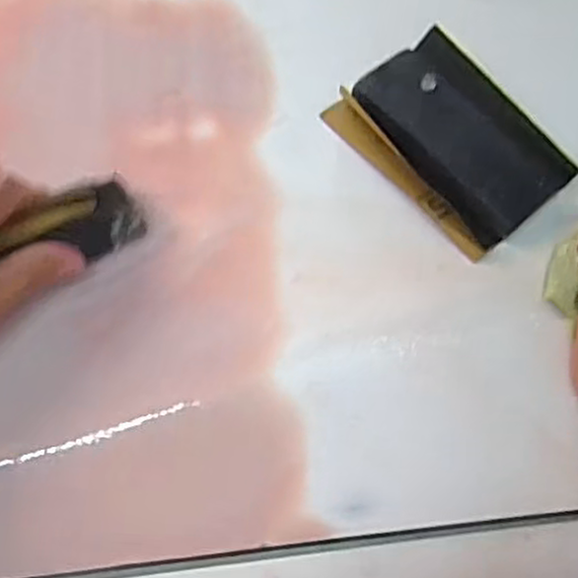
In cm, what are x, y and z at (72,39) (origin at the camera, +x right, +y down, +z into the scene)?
(-13.9, -16.0, 47.5)

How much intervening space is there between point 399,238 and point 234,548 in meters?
0.209

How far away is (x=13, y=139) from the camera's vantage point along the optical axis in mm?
432

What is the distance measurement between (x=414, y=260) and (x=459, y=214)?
44mm

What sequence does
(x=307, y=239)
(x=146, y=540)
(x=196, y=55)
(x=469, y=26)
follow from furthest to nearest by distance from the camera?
(x=469, y=26) → (x=196, y=55) → (x=307, y=239) → (x=146, y=540)

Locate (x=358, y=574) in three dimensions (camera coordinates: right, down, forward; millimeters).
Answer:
(39, 160, 396)

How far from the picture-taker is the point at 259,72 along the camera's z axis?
484mm

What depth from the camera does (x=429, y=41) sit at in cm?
50.7

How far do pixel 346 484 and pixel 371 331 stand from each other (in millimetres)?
90

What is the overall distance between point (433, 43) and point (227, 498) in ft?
1.097

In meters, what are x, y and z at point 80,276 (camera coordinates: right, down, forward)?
(-0.112, -0.006, 0.389)

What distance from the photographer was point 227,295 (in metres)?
0.412

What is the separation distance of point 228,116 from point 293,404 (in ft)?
0.627

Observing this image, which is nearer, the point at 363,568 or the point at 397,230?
the point at 363,568

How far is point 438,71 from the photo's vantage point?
19.43 inches

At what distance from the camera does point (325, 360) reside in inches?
16.08

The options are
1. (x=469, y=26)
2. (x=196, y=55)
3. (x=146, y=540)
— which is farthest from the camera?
(x=469, y=26)

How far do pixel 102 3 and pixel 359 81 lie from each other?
0.179 m

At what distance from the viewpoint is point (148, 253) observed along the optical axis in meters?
0.411

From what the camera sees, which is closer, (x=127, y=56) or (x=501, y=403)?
(x=501, y=403)

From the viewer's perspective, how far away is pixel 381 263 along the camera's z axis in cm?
44.2

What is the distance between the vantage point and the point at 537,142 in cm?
48.6

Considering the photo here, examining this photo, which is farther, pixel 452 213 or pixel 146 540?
pixel 452 213
